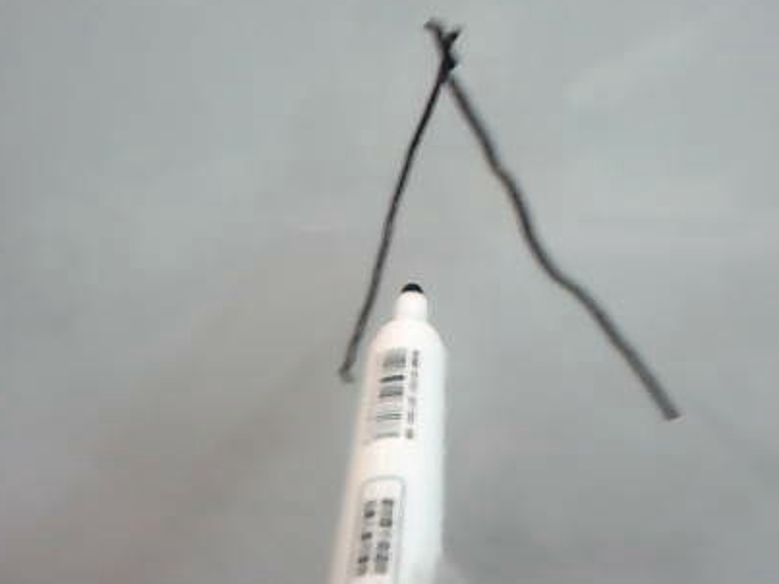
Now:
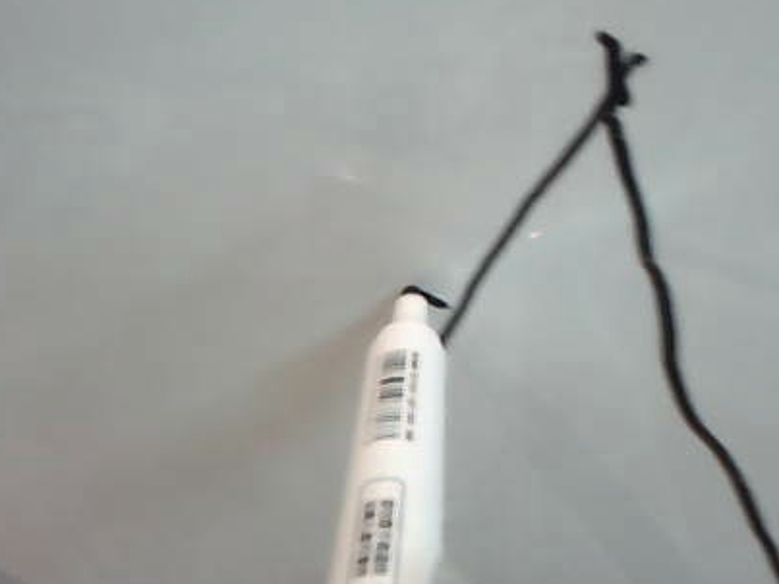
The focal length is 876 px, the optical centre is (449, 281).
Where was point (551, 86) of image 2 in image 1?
[404, 68]
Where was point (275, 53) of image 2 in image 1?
[213, 94]
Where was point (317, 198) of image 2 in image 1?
[266, 191]
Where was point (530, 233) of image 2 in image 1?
[418, 174]
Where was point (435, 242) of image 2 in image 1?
[356, 200]
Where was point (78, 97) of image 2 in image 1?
[74, 165]
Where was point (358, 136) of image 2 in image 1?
[284, 138]
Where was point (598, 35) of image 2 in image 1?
[425, 26]
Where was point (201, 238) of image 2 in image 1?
[189, 247]
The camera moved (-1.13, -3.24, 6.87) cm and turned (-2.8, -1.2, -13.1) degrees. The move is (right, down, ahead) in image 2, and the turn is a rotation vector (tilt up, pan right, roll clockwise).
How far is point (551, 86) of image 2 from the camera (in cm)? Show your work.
In image 1: (404, 68)
Lens distortion: small
Corrected for the turn = (404, 68) rotated by (2.8, 1.2, 13.1) degrees = (477, 20)
Parallax in x = 477 - 551 = -74 px
Pixels from centre = 477 - 449 = 28 px
Depth = (focal length * move right - pixels from centre * move ahead) / parallax = (876 * (-1.13) - 28 * 6.87) / (-74) = (-989.88 - 192.36) / (-74) = -1182.24 / (-74) = 16.0 cm
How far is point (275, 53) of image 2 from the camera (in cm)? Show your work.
In image 1: (213, 94)
Lens distortion: small
Corrected for the turn = (213, 94) rotated by (2.8, 1.2, 13.1) degrees = (283, 3)
Parallax in y = 3 - 53 = -50 px
Pixels from centre = 3 - 281 = -278 px
Depth = (focal length * move down - pixels from centre * move ahead) / parallax = (876 * (-3.24) - (-278) * 6.87) / (-50) = (-2838.24 - (-1909.86)) / (-50) = -928.38 / (-50) = 18.6 cm
